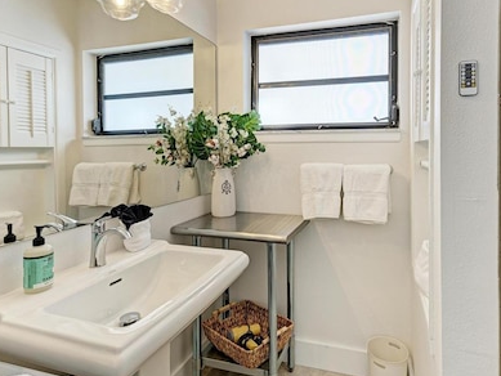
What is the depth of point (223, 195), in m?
1.805
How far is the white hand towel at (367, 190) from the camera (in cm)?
164.6
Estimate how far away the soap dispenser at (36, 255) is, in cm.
88.2
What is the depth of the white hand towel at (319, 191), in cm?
171.1
